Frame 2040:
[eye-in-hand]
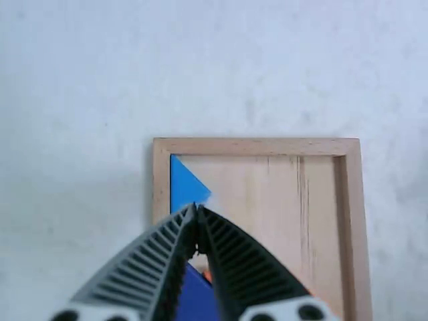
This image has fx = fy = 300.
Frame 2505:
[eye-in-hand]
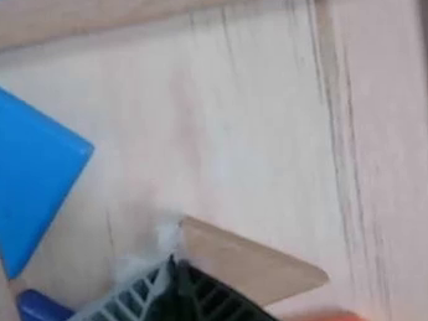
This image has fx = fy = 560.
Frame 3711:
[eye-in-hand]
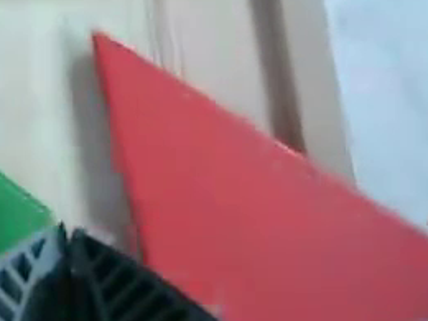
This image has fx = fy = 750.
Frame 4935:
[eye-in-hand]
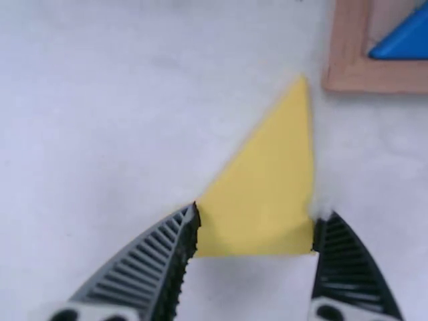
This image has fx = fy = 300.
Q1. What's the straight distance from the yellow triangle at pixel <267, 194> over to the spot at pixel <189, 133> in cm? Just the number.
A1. 4.1

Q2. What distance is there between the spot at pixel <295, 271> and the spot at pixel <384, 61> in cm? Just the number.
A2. 9.4

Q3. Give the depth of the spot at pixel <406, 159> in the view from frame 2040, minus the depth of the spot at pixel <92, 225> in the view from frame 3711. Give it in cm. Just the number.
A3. 2.3

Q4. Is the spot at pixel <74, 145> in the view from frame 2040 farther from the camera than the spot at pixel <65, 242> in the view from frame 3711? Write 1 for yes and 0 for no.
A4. 1

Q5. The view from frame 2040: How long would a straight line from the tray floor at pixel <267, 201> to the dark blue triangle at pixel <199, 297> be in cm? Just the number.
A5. 5.9

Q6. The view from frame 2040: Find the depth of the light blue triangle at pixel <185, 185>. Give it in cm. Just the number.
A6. 15.7

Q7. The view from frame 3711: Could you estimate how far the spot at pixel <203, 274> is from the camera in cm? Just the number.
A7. 15.1

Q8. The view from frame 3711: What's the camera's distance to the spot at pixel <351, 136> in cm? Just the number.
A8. 15.9

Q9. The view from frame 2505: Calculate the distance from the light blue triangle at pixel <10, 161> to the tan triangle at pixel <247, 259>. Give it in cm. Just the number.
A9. 5.2

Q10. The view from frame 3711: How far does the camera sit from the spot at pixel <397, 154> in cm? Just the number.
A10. 16.2

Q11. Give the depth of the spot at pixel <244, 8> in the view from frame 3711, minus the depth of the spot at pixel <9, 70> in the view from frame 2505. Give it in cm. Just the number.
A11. 4.5

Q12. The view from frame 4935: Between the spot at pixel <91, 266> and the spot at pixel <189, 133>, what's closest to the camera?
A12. spot at pixel <189, 133>

